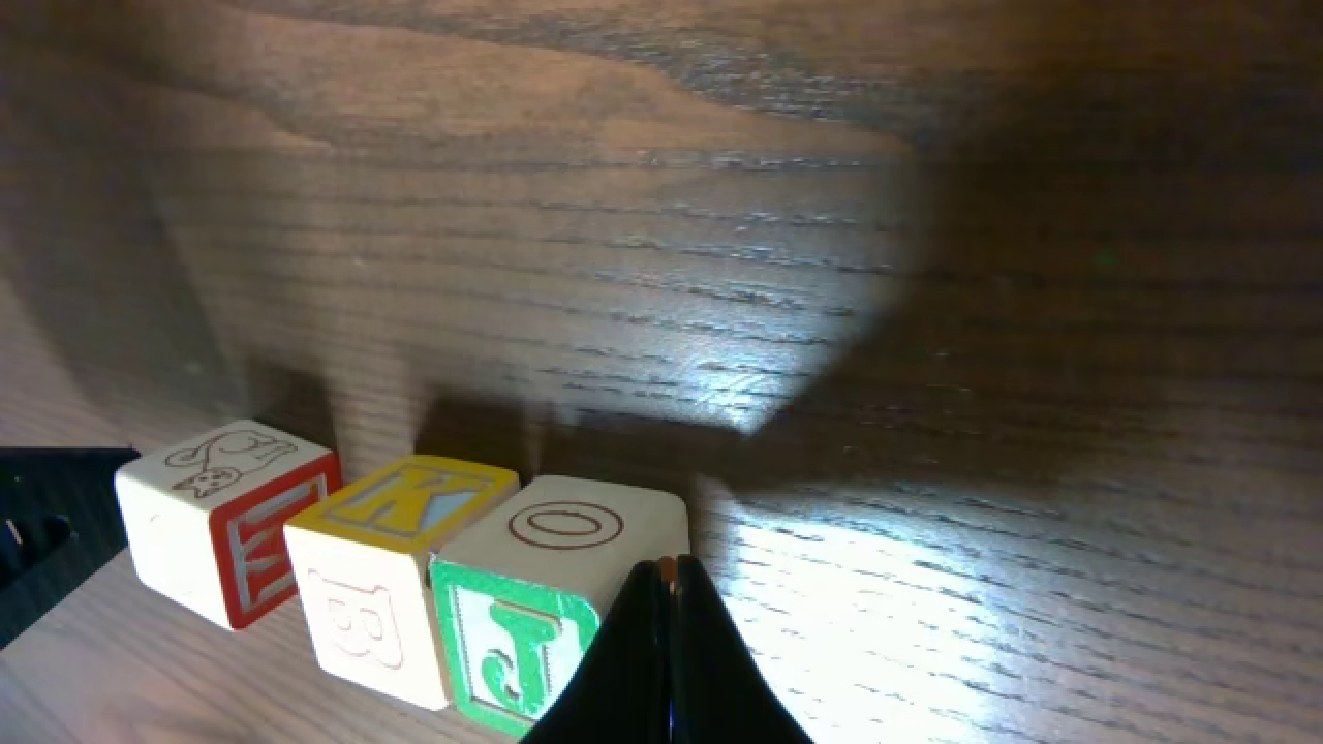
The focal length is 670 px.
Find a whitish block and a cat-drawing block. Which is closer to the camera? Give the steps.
Whitish block: at (530, 571), depth ≈ 9.2 cm
Cat-drawing block: at (213, 492), depth ≈ 13.0 cm
Compare the depths: 9.2 < 13.0
Closer to the camera: whitish block
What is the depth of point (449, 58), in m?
0.106
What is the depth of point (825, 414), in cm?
9.7
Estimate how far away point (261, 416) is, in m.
0.156
